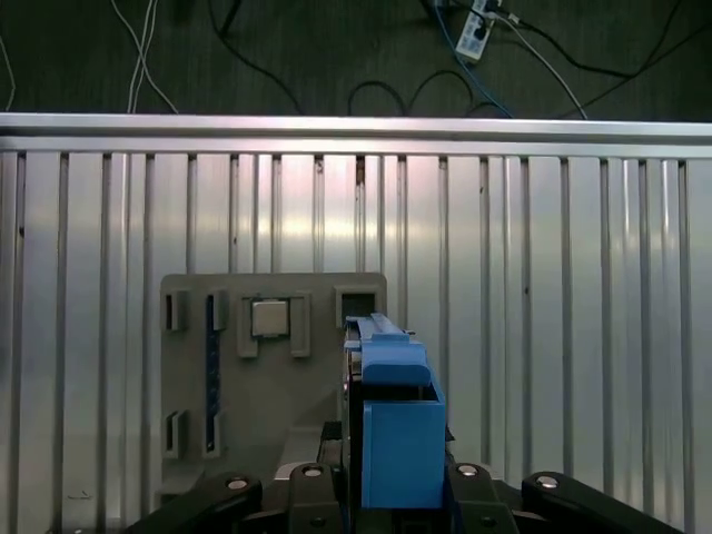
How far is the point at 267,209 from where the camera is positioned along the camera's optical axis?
41.9 cm

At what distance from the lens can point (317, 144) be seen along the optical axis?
0.422 m

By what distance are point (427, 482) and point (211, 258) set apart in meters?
0.347

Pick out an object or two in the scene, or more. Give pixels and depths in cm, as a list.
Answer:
- fixture (224,379): 40.3 cm

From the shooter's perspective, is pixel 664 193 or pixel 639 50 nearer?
pixel 664 193

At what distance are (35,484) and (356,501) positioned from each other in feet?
1.420

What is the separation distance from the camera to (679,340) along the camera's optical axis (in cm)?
42.8

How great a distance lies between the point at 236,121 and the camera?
41.8cm

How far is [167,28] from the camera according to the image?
125.9cm

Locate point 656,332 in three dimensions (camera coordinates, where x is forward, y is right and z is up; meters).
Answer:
(0.428, 0.297, -0.059)

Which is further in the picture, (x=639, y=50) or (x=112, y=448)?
(x=639, y=50)

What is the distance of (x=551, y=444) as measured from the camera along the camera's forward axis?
1.377 ft

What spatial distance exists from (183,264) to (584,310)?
387 mm

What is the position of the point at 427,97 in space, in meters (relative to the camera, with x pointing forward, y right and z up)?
(1.273, 0.215, 0.506)

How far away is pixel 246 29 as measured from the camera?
1261 mm

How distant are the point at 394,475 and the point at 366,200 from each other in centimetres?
33.4

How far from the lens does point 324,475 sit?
0.109m
